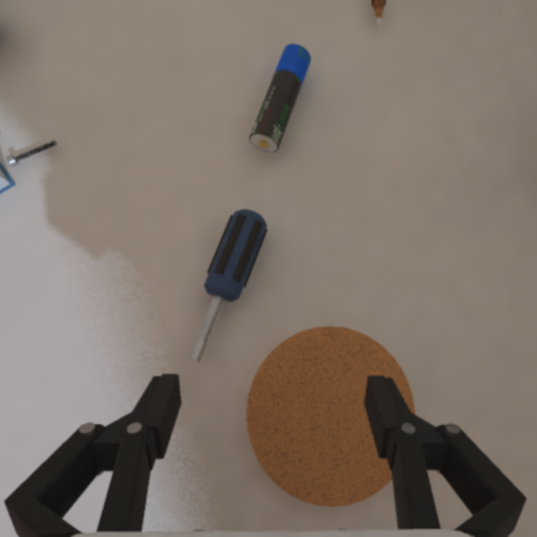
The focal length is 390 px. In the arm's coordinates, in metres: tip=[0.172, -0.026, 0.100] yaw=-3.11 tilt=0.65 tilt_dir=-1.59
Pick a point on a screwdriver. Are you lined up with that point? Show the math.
Screwdriver: pixel (231, 267)
Where the gripper would land, going straight down: (270, 383)
Offset right in the picture: about -0.021 m
Offset up in the picture: about 0.057 m
Picture right, in the arm's axes = (cos(yaw), sin(yaw)) = (cos(-3.11), sin(-3.11)) = (-1.000, -0.032)
Picture up, in the arm's axes = (-sin(yaw), cos(yaw)) = (0.032, -1.000)
Move = offset right * picture right + offset up * picture up = -0.021 * (-1.000, -0.032) + 0.057 * (0.032, -1.000) = (0.023, -0.056) m
New position = tip + move = (0.172, -0.026) + (0.023, -0.056) = (0.195, -0.082) m
Distance to move = sqrt(0.023^2 + (-0.056)^2) = 0.061 m
Lined up (within 0.02 m)? 0.061 >= 0.02, so no
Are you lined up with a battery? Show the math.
Battery: pixel (280, 99)
Where the gripper would land, going straight down: (270, 383)
Offset right in the picture: about 0.002 m
Offset up in the picture: about 0.159 m
Picture right, in the arm's axes = (cos(yaw), sin(yaw)) = (cos(-3.11), sin(-3.11)) = (-1.000, -0.032)
Picture up, in the arm's axes = (-sin(yaw), cos(yaw)) = (0.032, -1.000)
Move = offset right * picture right + offset up * picture up = 0.002 * (-1.000, -0.032) + 0.159 * (0.032, -1.000) = (0.003, -0.159) m
New position = tip + move = (0.172, -0.026) + (0.003, -0.159) = (0.175, -0.185) m
Distance to move = sqrt(0.003^2 + (-0.159)^2) = 0.159 m
Lined up (within 0.02 m)? 0.159 >= 0.02, so no
